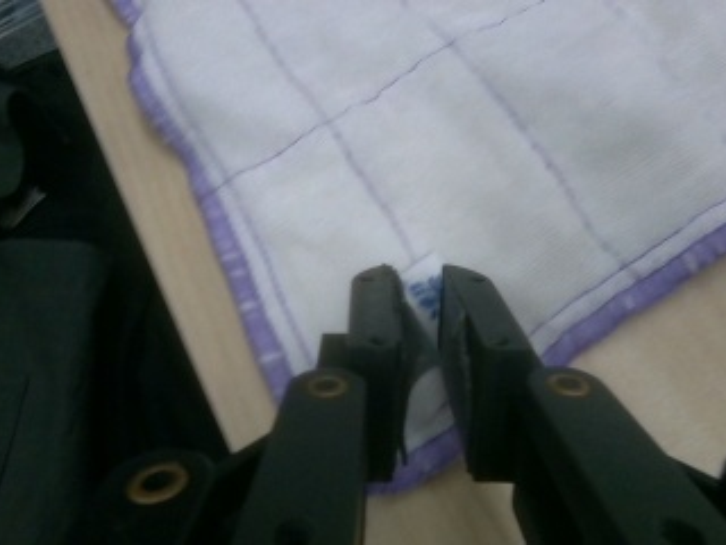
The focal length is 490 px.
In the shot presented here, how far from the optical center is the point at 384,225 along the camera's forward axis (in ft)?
0.429

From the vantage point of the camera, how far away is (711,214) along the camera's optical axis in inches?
4.62

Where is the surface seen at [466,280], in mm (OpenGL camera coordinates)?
(19, -2, -93)

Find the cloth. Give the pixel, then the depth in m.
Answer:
(516, 137), 0.132 m

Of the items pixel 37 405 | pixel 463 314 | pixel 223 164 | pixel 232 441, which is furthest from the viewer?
pixel 37 405

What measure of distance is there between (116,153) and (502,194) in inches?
4.56

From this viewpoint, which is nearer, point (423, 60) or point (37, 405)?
point (423, 60)

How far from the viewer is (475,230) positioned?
126 mm

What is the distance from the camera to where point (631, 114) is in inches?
5.07

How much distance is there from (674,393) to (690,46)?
96mm

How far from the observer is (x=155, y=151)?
0.150 m

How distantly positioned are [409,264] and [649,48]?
93 millimetres

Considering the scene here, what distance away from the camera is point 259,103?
15.0cm

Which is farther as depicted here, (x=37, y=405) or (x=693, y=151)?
(x=37, y=405)

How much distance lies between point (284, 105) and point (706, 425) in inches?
5.32

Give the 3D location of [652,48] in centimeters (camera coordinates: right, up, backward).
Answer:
(8.1, 6.2, -13.5)

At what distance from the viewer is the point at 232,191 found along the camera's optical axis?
0.460 feet

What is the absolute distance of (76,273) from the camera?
0.717 feet
